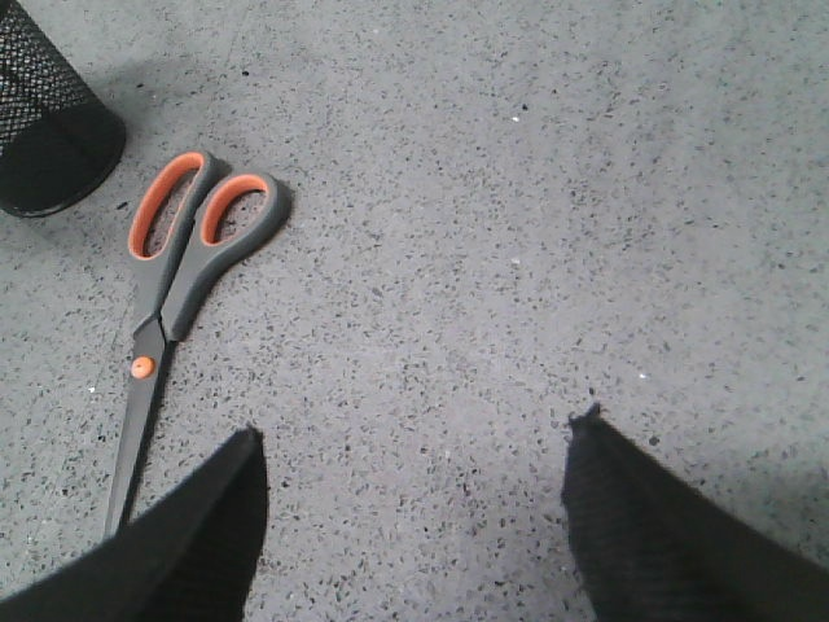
the scissors @ column 176, row 277 horizontal offset from tool tip: Left by 11.1cm
the scissors @ column 176, row 277 offset from fingertips along pointing direction: 18.4cm
